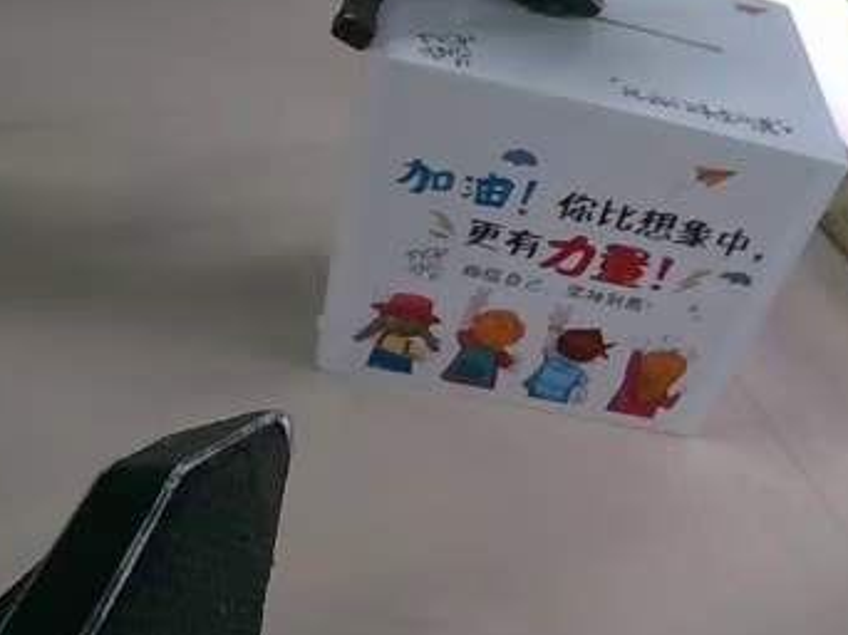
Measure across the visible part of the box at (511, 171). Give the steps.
True size: about 17.4 cm
Edge pixels: (348, 141), (814, 227)
Apparent size = sqrt((814 - 348)^2 + (227 - 141)^2) = 474 px
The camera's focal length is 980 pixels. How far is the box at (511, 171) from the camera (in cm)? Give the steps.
Depth = focal length * true size / apparent size = 980 * 17.4 / 474 = 36.0 cm
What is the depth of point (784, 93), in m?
0.37
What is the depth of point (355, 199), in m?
0.36
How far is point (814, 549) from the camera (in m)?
0.40
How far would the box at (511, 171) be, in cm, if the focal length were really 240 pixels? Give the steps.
Depth = focal length * true size / apparent size = 240 * 17.4 / 474 = 8.8 cm
